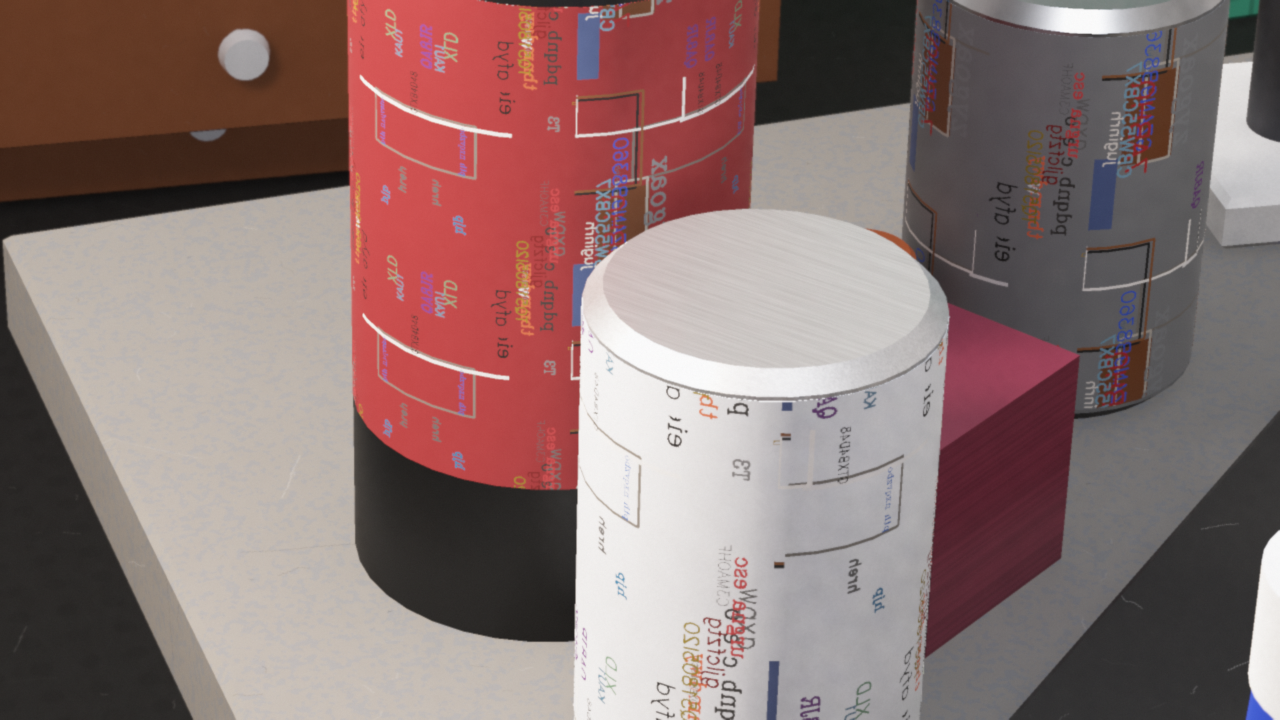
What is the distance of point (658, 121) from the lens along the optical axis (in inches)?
32.80

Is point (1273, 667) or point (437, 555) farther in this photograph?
point (437, 555)

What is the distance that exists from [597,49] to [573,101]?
1.2cm

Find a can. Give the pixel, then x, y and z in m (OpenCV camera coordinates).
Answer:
[757, 472], at (0.023, 0.022, 0.786)

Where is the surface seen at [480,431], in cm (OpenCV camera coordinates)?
(-3.4, 1.5, 86.6)

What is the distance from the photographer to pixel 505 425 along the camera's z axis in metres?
0.86

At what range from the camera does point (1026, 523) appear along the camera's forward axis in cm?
90.6

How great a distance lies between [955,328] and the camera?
2.979 feet

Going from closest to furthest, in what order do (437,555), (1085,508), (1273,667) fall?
1. (1273,667)
2. (437,555)
3. (1085,508)

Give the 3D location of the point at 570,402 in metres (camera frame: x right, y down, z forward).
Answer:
(-0.015, 0.009, 0.860)

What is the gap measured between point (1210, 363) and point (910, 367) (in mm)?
234

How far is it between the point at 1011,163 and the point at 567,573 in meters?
0.15

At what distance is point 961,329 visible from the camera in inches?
35.74

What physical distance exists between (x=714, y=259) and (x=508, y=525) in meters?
0.09

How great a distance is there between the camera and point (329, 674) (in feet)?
2.88

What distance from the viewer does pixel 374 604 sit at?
0.90 m

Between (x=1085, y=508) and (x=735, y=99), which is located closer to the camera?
(x=735, y=99)

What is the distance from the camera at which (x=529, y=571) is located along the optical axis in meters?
0.88
